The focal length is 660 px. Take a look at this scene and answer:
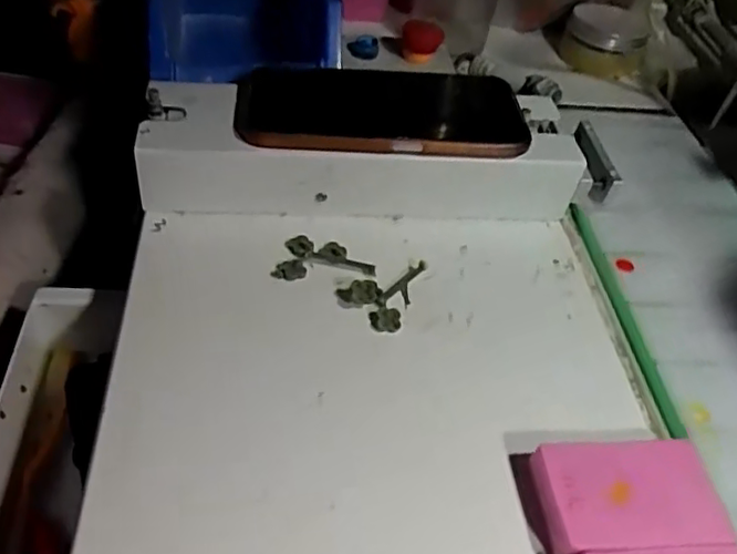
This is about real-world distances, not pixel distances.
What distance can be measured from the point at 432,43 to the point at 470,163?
0.125 m

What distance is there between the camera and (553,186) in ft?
1.300

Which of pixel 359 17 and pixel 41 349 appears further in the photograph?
pixel 359 17

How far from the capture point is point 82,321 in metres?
0.400

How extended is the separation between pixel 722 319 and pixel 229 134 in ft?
0.928

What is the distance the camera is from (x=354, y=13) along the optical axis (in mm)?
568

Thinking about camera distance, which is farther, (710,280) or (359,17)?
(359,17)

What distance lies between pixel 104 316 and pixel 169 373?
2.81 inches

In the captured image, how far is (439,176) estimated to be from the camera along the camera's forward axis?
0.382 meters

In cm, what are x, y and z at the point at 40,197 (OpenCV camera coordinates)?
(-23.6, -5.7, 46.2)

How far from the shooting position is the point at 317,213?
391 mm

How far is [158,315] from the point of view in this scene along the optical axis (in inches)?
14.15

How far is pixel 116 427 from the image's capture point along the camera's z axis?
356 millimetres

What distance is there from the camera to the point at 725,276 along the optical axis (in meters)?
0.392

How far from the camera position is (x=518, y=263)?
1.274 ft

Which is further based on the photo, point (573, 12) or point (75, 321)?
point (573, 12)

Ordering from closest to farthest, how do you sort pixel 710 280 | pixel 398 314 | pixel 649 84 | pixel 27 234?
1. pixel 398 314
2. pixel 710 280
3. pixel 27 234
4. pixel 649 84

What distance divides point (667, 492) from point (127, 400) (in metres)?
0.265

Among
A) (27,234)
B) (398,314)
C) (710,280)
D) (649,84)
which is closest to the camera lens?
(398,314)

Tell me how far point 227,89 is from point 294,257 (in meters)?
0.116

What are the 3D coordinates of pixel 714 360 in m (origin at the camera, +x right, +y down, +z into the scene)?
(0.172, 0.042, 0.347)

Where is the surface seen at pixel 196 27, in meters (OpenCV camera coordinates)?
(-0.150, -0.217, 0.564)

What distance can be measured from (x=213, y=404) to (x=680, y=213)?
1.002 ft
